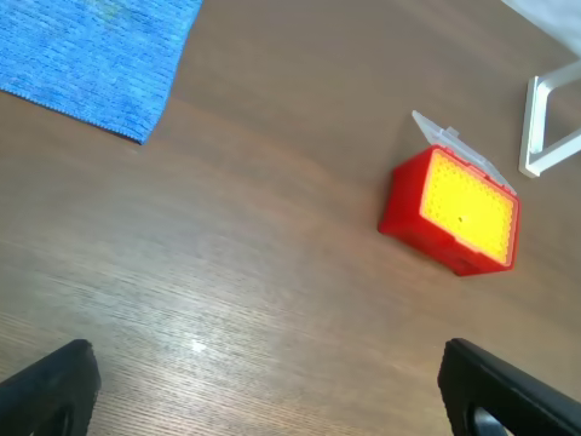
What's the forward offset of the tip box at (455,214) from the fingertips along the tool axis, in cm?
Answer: ~27.9 cm.
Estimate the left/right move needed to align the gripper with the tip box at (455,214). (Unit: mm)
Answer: Right 170 mm.
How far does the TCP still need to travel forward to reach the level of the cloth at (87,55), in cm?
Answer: ~27.8 cm.
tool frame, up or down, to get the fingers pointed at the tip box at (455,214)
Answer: Down.
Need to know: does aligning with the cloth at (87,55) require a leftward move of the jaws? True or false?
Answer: True.
